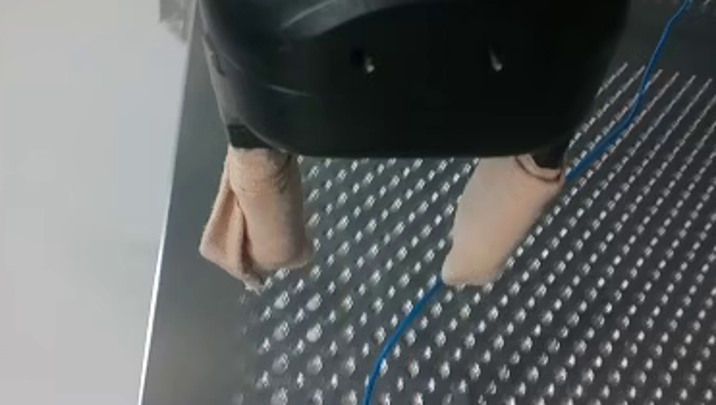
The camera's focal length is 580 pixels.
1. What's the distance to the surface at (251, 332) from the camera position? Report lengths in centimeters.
I'd say 34.3 cm.
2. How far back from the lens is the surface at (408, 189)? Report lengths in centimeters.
About 43.0 cm.
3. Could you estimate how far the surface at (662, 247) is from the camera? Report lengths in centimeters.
It's roughly 46.5 cm from the lens.
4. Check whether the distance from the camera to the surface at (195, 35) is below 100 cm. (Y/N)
Y
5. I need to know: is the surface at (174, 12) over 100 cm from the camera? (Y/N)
N
